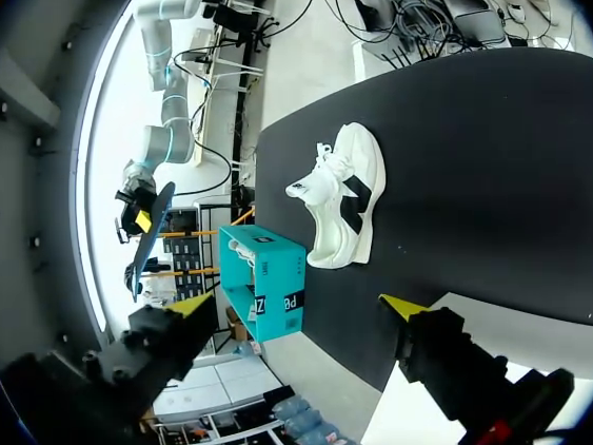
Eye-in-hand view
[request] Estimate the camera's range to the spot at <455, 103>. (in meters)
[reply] ~0.25 m
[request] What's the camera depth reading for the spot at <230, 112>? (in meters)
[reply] ~3.21 m
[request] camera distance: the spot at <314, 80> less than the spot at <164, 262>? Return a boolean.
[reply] true
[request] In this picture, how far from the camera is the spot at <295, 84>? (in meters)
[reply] ~1.98 m
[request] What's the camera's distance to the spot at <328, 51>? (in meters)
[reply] ~1.52 m
